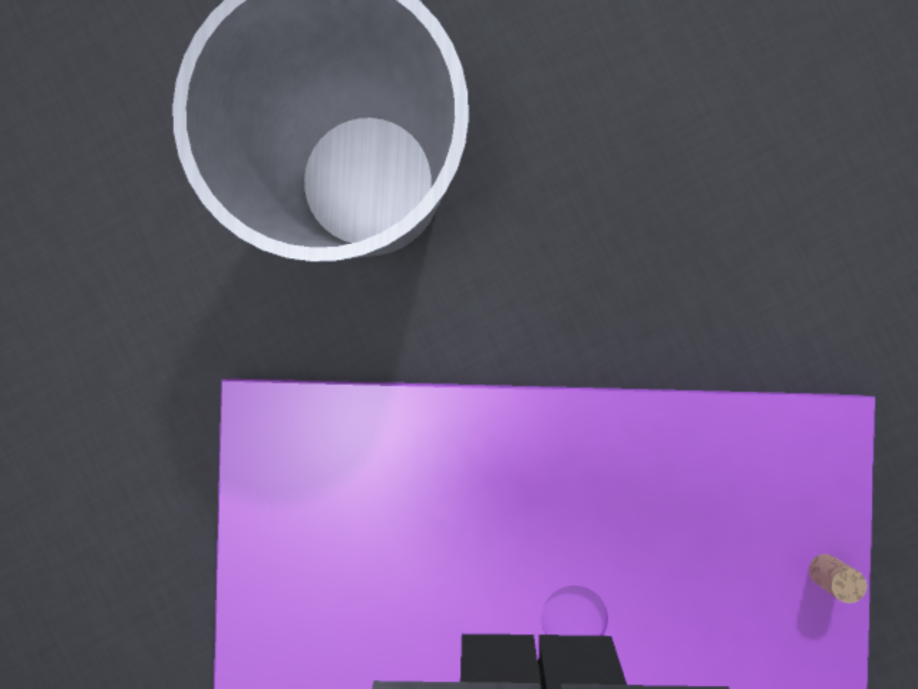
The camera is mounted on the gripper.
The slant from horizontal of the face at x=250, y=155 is 82°.
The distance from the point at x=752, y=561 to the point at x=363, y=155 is 0.176 m.
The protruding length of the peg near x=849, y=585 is 0.015 m.
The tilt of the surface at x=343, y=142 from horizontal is 0°.
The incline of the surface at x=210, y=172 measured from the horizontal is 82°.
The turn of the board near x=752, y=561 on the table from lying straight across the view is 1°.
